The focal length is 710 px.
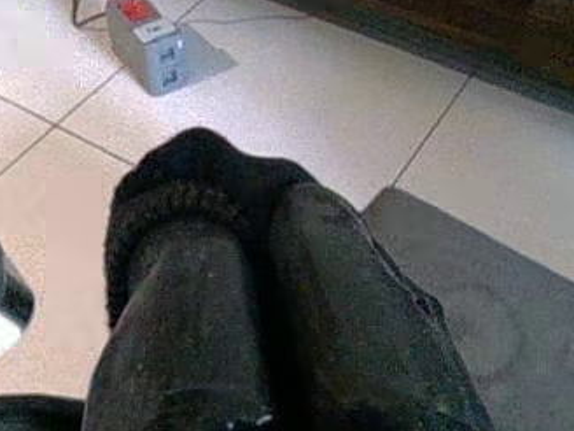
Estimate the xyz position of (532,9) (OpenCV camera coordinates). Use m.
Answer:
(0.376, -0.316, 1.154)

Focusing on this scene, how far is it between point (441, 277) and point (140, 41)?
2.553ft

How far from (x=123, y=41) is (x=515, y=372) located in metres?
0.949

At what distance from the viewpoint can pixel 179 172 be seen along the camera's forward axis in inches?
3.73

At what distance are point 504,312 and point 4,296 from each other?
1.722ft

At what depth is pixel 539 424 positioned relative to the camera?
1.689 feet

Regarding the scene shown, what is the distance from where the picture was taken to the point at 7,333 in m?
0.110

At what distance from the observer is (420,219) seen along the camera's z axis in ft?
2.156

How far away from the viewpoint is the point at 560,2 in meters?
1.127

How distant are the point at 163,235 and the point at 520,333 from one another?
0.530 m

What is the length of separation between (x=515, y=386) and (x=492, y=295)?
8.4 centimetres

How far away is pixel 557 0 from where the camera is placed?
1128 mm

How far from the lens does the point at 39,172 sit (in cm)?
113.1

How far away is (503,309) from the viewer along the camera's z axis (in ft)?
1.913

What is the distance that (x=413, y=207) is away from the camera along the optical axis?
2.202 feet

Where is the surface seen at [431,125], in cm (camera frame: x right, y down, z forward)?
(23.8, -14.9, 122.7)

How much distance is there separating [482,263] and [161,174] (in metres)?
0.555

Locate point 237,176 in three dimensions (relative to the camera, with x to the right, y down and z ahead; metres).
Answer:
(-0.007, -0.005, 0.093)
